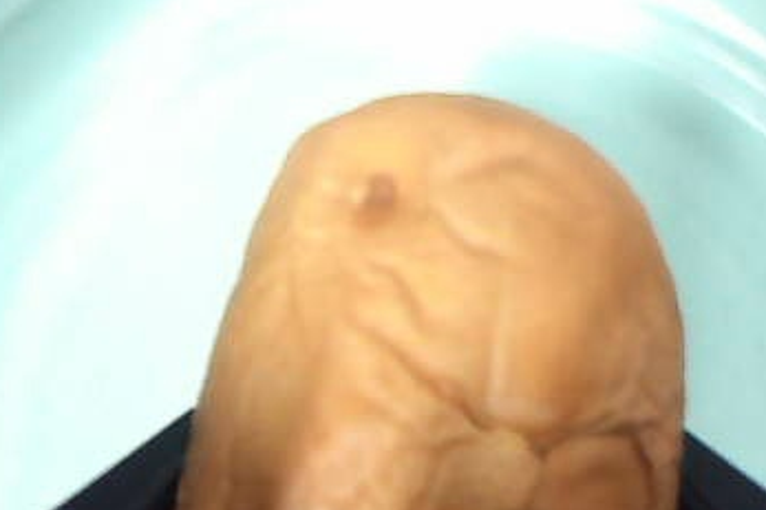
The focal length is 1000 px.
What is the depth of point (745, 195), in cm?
16.0
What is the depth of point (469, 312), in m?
0.089
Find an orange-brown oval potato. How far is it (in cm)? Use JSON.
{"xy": [429, 500], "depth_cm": 8.2}
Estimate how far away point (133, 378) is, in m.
0.162
